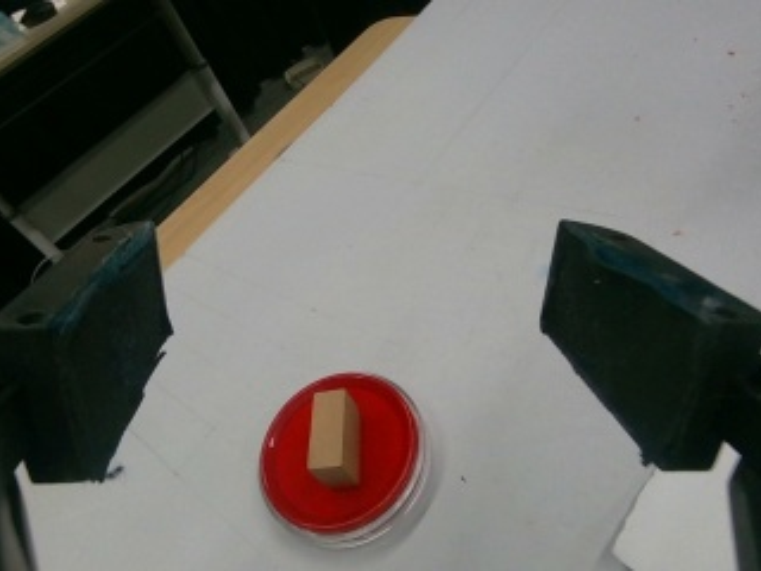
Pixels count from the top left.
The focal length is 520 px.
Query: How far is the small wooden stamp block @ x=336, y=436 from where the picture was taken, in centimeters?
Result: 21.1 cm
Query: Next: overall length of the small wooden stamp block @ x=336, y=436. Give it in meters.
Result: 0.039 m
